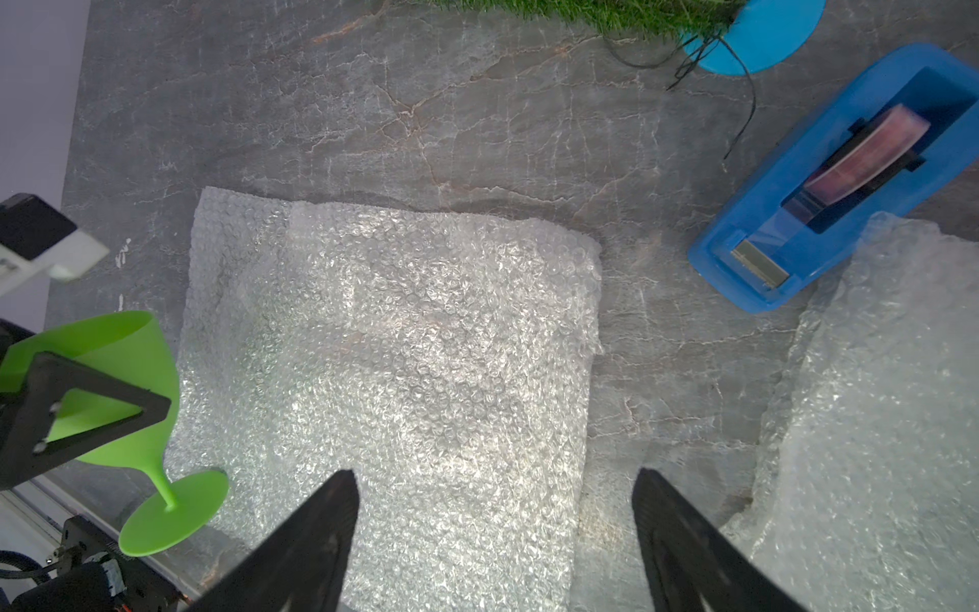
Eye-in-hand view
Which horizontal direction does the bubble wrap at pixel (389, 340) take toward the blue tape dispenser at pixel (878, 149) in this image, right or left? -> right
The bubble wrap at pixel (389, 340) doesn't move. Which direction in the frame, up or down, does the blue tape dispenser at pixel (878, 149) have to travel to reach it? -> down
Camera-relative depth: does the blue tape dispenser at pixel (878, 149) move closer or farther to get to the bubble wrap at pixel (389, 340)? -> farther
